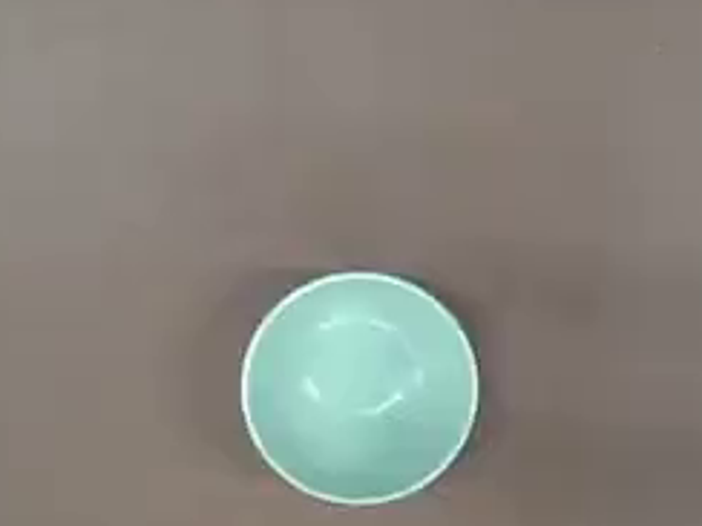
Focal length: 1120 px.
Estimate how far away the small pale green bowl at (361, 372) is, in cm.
58.4
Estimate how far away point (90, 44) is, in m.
0.594
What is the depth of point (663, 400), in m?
0.620
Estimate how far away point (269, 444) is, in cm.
58.6
